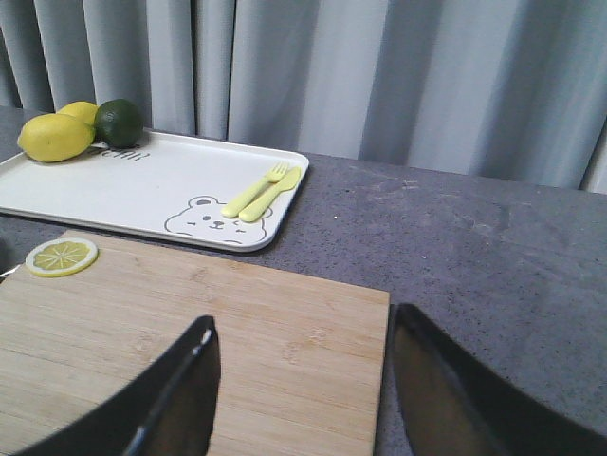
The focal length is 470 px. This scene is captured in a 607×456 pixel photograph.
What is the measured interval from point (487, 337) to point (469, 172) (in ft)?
1.255

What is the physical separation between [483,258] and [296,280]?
0.217m

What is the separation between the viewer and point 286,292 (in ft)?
1.346

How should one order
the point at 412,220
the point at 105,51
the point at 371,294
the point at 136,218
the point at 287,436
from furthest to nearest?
the point at 105,51 → the point at 412,220 → the point at 136,218 → the point at 371,294 → the point at 287,436

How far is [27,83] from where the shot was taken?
821mm

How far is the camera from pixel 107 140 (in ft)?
2.190

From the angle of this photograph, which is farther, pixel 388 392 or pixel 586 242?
pixel 586 242

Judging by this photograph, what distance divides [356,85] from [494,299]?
0.384 meters

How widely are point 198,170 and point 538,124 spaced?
0.499 metres

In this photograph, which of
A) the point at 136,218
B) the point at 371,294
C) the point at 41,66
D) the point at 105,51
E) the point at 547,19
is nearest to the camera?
the point at 371,294

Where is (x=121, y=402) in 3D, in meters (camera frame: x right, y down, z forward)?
(-0.029, 0.030, 0.076)

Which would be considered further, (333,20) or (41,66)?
(41,66)

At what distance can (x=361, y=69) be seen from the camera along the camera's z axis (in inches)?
26.80

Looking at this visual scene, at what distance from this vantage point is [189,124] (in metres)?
0.777

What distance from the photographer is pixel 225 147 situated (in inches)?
28.20

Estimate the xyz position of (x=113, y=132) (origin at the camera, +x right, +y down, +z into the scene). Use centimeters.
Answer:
(-26.2, -11.8, 65.8)

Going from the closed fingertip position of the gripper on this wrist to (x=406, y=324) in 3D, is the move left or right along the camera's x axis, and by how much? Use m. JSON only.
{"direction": "right", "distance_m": 0.020}

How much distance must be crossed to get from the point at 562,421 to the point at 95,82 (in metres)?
0.846

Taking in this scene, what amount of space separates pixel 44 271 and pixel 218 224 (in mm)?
180

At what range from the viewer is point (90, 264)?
1.402 feet

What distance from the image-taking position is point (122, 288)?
1.322 feet

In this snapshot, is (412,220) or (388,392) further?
(412,220)

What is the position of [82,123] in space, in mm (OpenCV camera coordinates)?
(-296, -127, 638)

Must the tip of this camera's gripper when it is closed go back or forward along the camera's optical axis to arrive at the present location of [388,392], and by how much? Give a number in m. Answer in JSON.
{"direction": "forward", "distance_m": 0.224}

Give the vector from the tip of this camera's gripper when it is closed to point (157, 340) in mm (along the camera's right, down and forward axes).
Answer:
(-111, 61, 237)

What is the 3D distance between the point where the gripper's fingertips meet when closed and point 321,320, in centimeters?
27.1

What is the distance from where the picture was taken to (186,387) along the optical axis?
3.28 inches
